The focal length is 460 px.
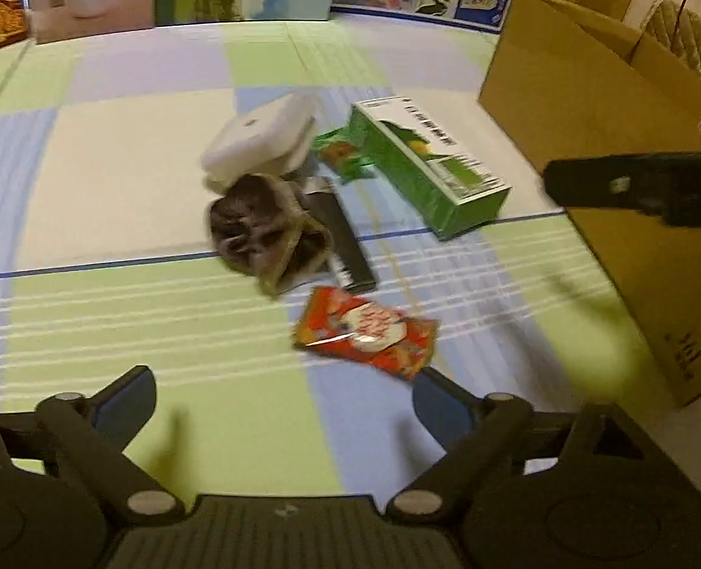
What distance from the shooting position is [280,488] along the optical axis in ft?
0.583

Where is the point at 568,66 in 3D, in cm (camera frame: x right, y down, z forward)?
(17.7, -16.5, 29.9)

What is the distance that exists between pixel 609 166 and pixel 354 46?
38.0 cm

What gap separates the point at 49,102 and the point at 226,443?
12.34 inches

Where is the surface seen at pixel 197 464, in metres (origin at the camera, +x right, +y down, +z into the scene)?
(-0.063, 0.078, 0.175)

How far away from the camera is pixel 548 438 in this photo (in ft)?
0.295

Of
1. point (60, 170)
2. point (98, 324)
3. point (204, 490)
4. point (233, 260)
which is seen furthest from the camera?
point (60, 170)

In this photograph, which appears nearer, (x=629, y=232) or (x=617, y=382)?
(x=617, y=382)

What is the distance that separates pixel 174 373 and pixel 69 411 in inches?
4.71

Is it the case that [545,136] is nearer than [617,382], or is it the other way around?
[617,382]

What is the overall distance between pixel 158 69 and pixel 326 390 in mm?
323

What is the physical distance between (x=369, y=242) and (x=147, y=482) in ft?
0.736

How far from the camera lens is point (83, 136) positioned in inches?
10.96

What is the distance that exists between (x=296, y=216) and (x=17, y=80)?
12.99 inches

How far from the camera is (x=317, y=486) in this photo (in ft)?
0.595

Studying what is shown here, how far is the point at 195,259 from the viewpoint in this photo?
0.785 ft

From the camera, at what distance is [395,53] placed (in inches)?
17.98

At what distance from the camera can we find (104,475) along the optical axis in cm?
6.4

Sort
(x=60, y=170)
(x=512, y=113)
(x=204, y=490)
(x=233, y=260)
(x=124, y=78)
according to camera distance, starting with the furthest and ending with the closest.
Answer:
(x=512, y=113) → (x=124, y=78) → (x=60, y=170) → (x=233, y=260) → (x=204, y=490)

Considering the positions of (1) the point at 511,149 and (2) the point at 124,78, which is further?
(1) the point at 511,149

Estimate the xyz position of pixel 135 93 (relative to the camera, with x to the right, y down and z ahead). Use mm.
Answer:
(-175, -159, 322)

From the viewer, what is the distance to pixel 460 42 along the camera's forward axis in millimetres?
528

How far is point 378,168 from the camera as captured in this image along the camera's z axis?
31.6cm
